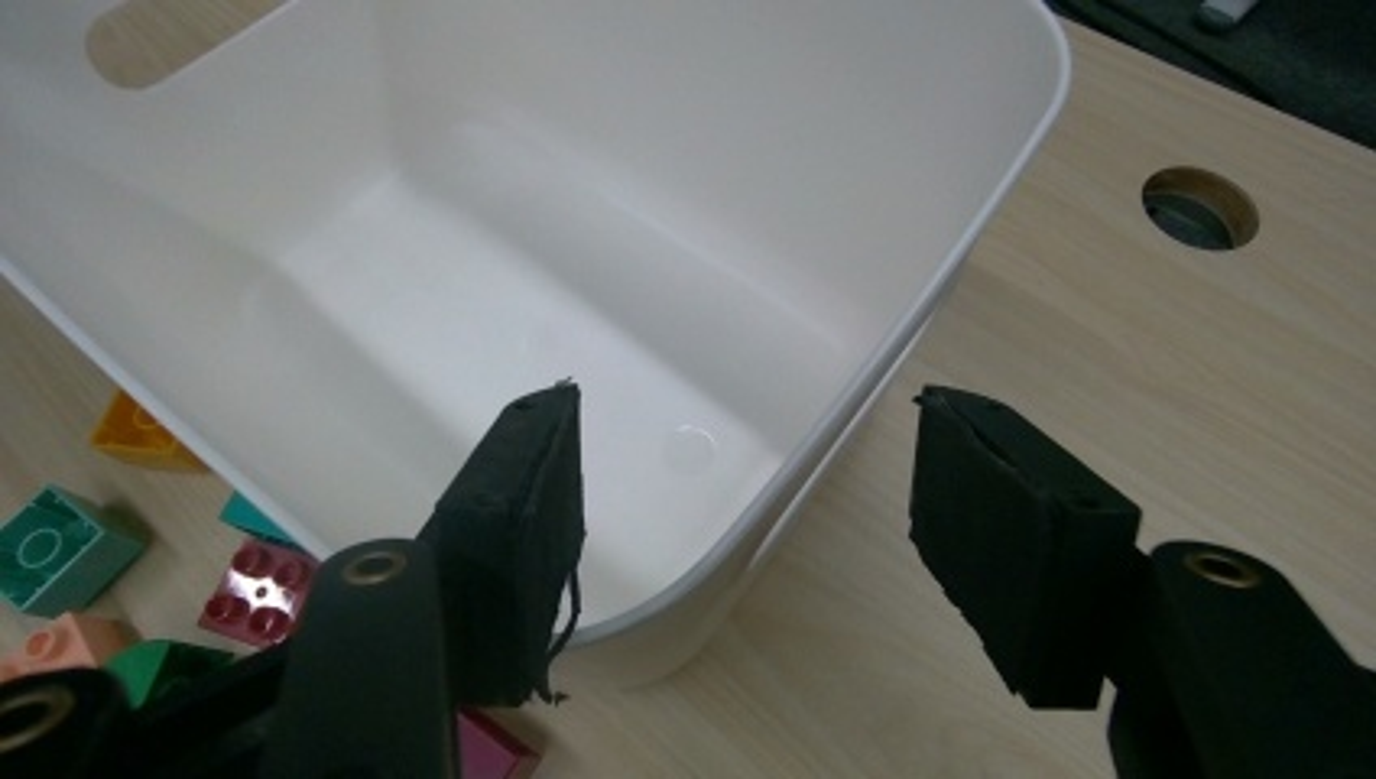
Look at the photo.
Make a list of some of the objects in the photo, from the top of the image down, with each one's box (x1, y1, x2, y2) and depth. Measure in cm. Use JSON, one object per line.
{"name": "white plastic bin", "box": [0, 0, 1068, 678], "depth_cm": 30.7}
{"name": "orange toy block", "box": [91, 390, 208, 471], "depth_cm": 25.8}
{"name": "teal toy block", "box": [0, 487, 143, 617], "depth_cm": 23.2}
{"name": "teal toy block", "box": [221, 493, 299, 549], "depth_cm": 22.6}
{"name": "dark red toy block", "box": [198, 539, 318, 646], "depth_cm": 23.3}
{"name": "orange toy block", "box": [0, 613, 136, 682], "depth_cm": 21.9}
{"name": "teal toy block", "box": [104, 639, 234, 708], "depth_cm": 20.4}

